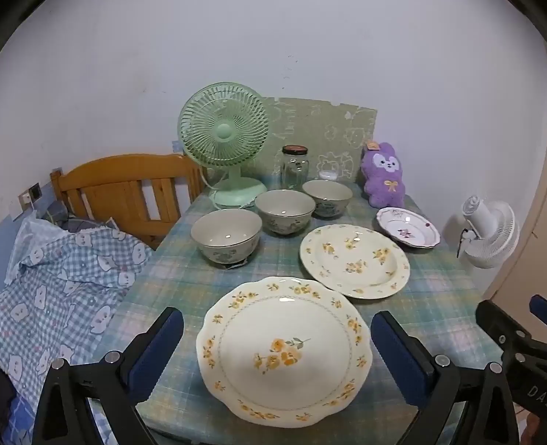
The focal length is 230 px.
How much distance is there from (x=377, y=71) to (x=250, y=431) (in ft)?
2.843

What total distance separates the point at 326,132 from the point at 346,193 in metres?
0.249

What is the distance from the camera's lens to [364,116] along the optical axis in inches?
24.53

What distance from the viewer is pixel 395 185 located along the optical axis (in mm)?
588

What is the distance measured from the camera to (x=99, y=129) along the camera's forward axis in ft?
2.208

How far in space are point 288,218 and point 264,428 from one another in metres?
0.340

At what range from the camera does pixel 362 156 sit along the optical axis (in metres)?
0.693

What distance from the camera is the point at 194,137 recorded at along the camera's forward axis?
467 mm

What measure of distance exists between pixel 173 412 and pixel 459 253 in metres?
0.974

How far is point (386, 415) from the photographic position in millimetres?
167

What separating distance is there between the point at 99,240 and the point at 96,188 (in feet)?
0.844

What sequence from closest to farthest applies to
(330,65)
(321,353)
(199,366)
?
(199,366) → (321,353) → (330,65)

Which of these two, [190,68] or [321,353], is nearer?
[321,353]

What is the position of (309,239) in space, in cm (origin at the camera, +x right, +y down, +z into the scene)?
(6.7, 3.1, 41.6)

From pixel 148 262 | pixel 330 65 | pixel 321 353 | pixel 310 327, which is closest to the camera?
pixel 321 353

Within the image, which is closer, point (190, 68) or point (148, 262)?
point (148, 262)

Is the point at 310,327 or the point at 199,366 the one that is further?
the point at 310,327

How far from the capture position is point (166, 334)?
8.3 cm

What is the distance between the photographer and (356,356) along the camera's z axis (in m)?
0.225

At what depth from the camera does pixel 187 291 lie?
0.343 metres

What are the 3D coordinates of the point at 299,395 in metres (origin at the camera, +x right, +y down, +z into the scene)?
(0.029, 0.191, 0.197)

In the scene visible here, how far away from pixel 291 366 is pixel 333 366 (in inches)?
2.08

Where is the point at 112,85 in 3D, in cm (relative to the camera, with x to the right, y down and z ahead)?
(-61.0, -54.5, 58.1)
